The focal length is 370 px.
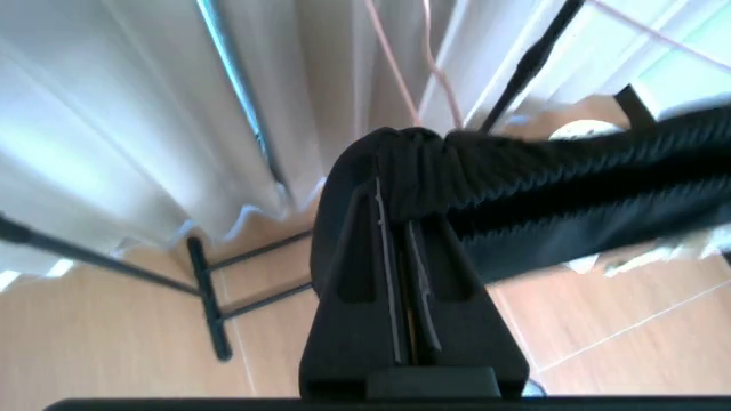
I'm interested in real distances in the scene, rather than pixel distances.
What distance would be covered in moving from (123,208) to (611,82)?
168.2cm

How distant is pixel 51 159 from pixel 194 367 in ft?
2.391

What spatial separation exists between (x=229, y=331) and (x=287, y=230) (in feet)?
1.211

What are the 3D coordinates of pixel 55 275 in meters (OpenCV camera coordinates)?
(-1.008, 0.234, 1.215)

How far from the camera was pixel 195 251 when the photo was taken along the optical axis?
122.3 centimetres

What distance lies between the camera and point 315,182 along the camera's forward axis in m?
1.237

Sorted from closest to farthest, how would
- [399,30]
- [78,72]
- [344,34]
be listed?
1. [78,72]
2. [344,34]
3. [399,30]

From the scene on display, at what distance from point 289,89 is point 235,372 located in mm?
862

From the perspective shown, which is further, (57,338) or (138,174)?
(57,338)

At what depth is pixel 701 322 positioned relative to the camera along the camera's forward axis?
4.079 feet

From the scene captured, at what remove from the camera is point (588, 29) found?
0.982 metres

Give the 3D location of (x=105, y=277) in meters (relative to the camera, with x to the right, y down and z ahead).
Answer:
(-0.844, 0.242, 1.218)

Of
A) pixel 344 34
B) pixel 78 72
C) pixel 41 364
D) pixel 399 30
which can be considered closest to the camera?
pixel 78 72

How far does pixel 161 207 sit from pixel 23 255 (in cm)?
41.5

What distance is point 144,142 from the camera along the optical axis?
0.706m

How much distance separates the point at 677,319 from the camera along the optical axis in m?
1.242

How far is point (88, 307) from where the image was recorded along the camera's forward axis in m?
1.184

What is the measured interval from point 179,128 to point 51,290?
882mm

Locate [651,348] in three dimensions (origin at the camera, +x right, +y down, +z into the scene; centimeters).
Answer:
(94.2, 47.1, 120.6)

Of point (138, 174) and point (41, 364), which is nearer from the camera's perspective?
point (138, 174)

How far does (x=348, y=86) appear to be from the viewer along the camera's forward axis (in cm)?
76.8

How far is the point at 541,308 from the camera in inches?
48.68

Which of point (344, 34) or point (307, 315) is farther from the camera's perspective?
point (307, 315)
